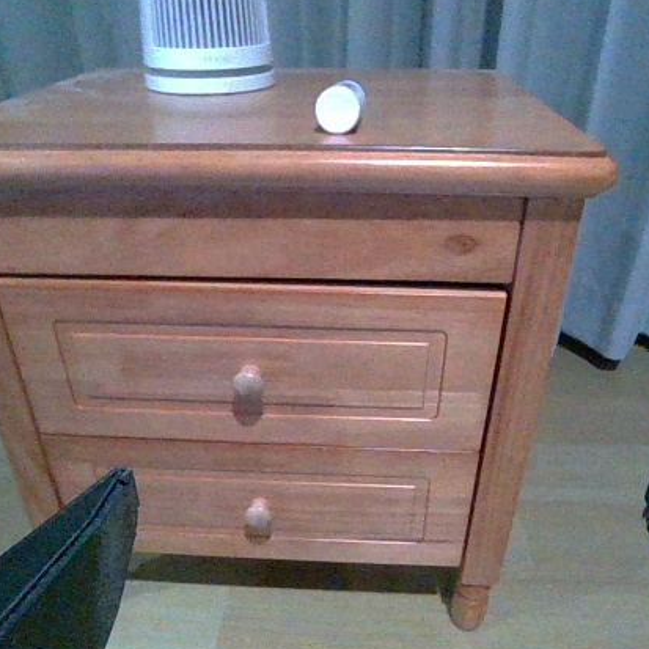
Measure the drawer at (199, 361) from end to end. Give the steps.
Physical size ≈ 36.7 cm
Endpoints: (17, 355), (493, 371)
Size in the image = √((493 - 17)² + (371 - 355)²) = 476 px
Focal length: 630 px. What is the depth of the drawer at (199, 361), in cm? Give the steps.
Depth = focal length · physical size / size in the image = 630 · 36.7 / 476 = 48.6 cm
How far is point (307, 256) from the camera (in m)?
0.431
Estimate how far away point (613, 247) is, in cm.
100.1
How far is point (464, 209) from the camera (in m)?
0.410
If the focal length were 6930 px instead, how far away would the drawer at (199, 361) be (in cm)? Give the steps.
Depth = focal length · physical size / size in the image = 6930 · 36.7 / 476 = 534.3 cm
